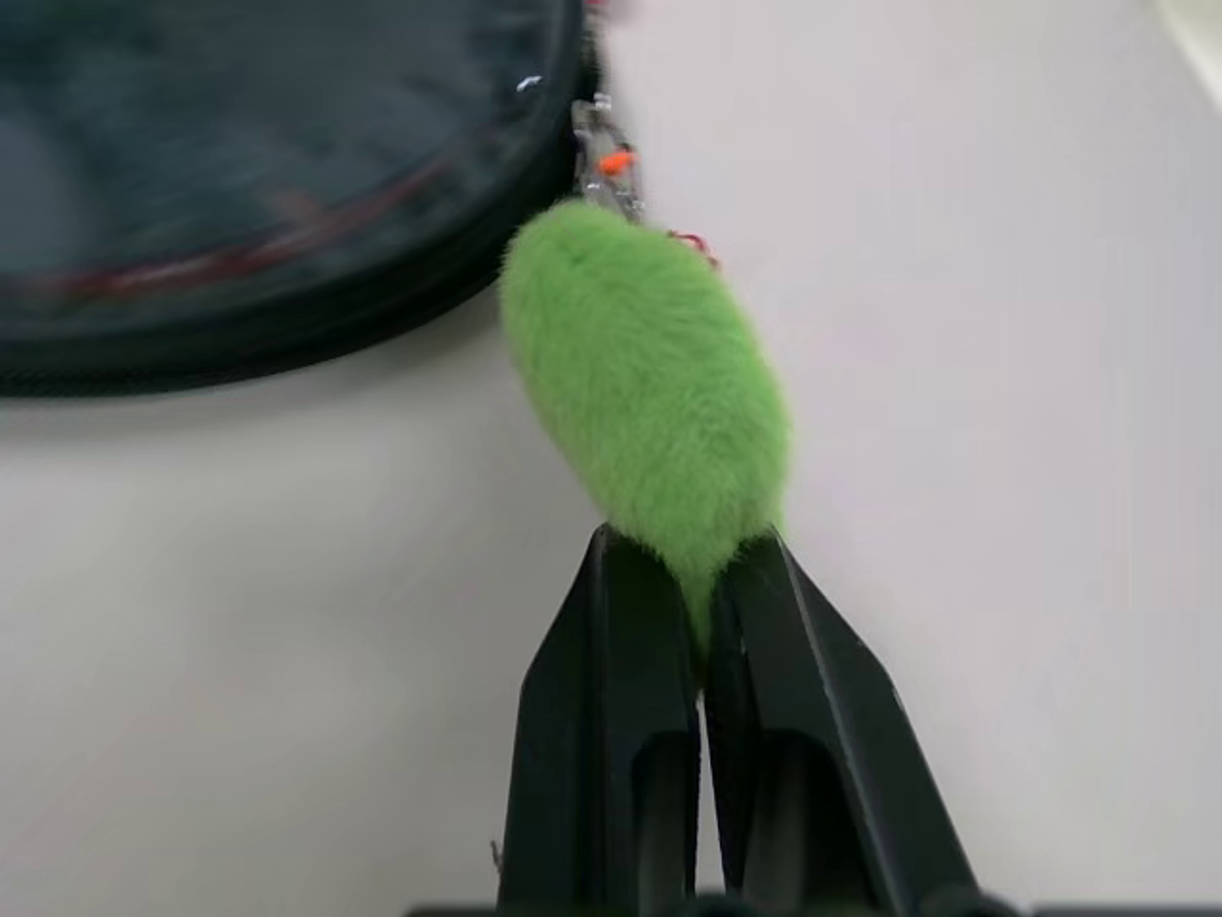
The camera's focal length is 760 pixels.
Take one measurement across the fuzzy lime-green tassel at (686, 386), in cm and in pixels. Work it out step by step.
Real size ≈ 2.6 cm
Edge pixels: (570, 463), (755, 342)
Apparent size = √((755 - 570)² + (463 - 342)²) = 221 px
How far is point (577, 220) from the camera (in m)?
0.092
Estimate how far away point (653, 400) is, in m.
0.080
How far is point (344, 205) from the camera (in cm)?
13.4
